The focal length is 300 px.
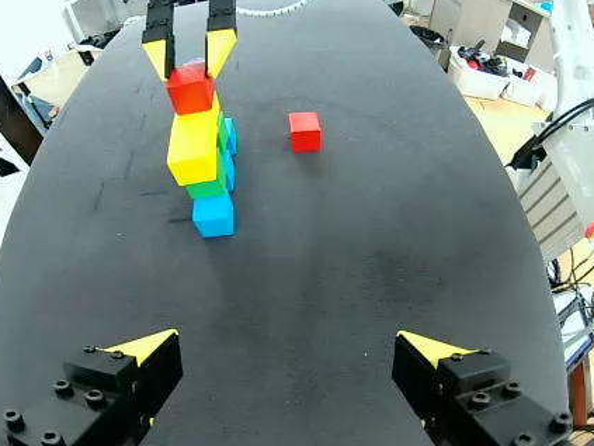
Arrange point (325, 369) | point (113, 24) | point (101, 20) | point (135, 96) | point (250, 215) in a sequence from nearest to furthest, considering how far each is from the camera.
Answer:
point (325, 369), point (250, 215), point (135, 96), point (101, 20), point (113, 24)

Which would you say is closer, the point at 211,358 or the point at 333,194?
the point at 211,358

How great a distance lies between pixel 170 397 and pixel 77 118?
440mm

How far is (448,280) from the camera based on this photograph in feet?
0.786

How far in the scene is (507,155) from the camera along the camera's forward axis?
4.476ft

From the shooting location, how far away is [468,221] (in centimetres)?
27.0

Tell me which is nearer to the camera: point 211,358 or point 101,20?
point 211,358

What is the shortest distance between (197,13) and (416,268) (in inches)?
27.74

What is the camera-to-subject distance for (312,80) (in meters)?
0.379

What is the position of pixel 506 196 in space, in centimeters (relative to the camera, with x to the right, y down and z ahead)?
(24.8, -3.2, 28.6)

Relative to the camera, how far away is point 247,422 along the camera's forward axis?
0.184 m

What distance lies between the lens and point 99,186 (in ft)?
0.965

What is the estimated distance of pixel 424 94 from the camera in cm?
37.1

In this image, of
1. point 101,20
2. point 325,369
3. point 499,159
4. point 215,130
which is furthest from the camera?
point 101,20

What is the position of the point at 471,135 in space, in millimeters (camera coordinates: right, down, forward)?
(233, -116, 333)

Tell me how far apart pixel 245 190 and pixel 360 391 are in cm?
21.0

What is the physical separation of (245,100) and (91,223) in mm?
241

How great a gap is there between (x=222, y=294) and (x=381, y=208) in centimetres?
16.5

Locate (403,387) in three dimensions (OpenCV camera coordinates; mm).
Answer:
(40, 60, 91)

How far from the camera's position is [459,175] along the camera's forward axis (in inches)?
11.77

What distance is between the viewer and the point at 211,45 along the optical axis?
18.7 cm

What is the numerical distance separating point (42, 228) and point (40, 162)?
0.467ft

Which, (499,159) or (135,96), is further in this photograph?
(135,96)
